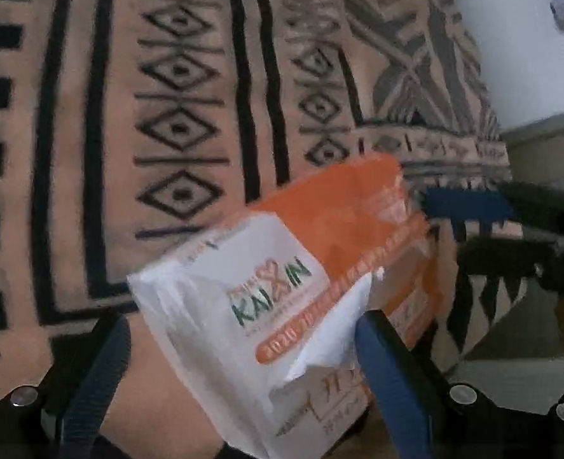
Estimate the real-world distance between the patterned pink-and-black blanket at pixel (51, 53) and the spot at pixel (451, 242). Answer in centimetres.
Roughly 31.1 cm.
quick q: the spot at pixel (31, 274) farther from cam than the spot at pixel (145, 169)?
No.
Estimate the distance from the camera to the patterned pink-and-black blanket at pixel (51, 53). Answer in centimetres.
Roughly 13.8 cm.
